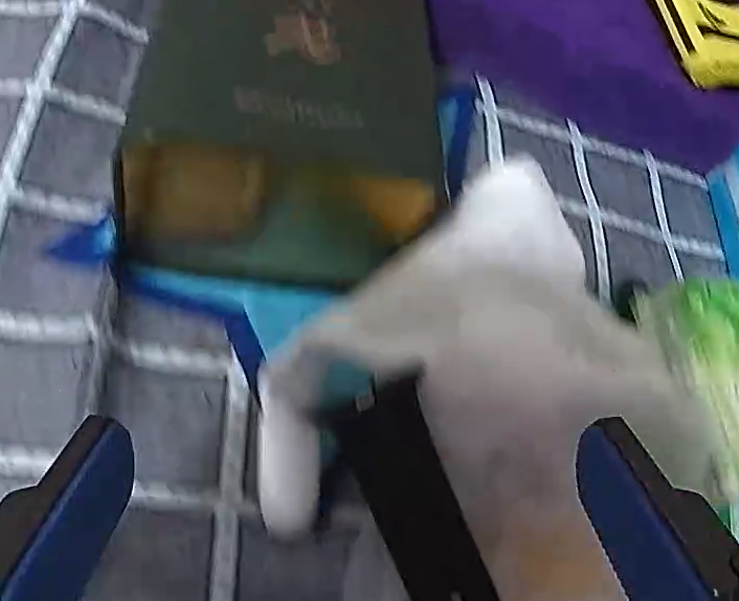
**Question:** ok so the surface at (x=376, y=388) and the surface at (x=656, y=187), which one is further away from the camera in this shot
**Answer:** surface at (x=656, y=187)

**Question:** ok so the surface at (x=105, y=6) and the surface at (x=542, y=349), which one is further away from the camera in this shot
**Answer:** surface at (x=105, y=6)

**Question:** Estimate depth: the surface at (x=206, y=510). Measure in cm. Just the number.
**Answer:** 15.3

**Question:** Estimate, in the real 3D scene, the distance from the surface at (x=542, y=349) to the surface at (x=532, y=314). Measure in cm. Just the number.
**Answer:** 0.9

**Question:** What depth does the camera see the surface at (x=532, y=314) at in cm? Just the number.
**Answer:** 16.0

